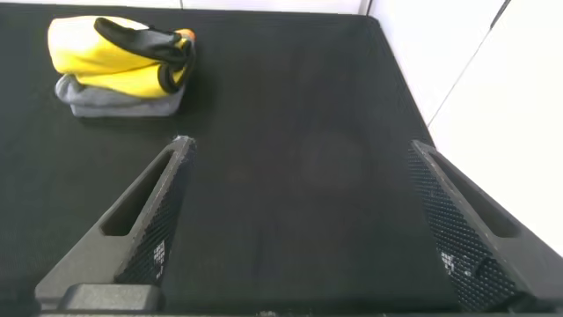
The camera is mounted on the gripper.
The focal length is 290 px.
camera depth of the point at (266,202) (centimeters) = 33.5
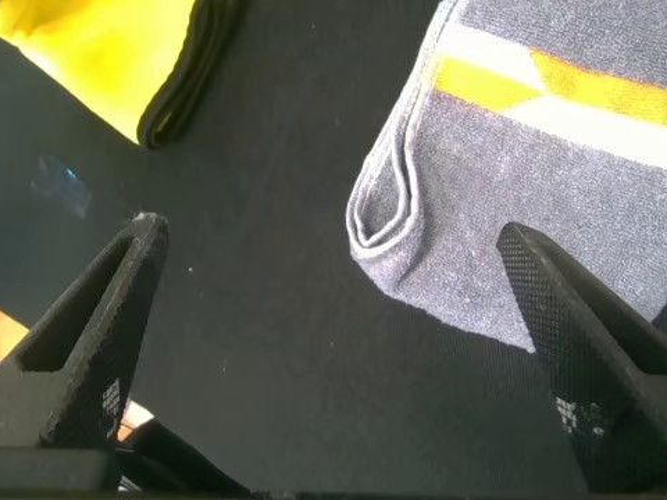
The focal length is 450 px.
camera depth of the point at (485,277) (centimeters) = 23.0
